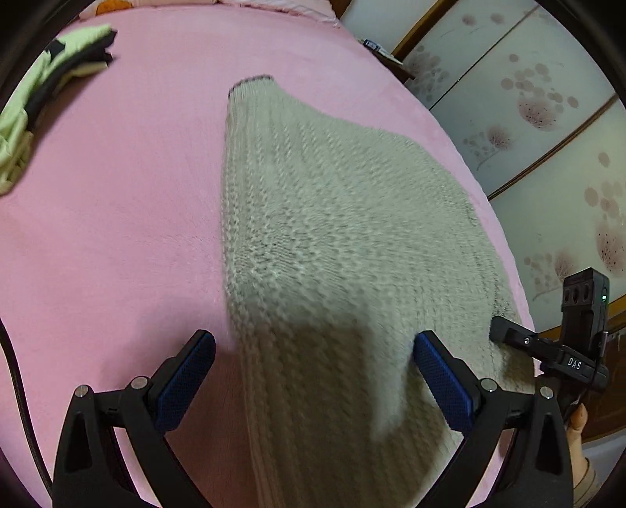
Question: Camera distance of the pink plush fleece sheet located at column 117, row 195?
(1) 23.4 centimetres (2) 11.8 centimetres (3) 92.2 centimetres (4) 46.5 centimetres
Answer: 2

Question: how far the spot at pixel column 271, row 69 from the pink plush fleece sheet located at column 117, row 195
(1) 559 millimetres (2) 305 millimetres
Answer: 2

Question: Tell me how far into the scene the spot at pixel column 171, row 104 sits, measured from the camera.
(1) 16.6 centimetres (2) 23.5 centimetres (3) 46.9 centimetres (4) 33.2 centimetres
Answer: 1

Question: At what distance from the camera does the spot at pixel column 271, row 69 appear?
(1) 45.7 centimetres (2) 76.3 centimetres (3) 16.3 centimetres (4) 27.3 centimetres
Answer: 4

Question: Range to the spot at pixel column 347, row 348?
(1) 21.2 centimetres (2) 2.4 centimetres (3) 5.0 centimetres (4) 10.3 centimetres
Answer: 4

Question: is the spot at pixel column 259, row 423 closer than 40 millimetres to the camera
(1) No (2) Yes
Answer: 1

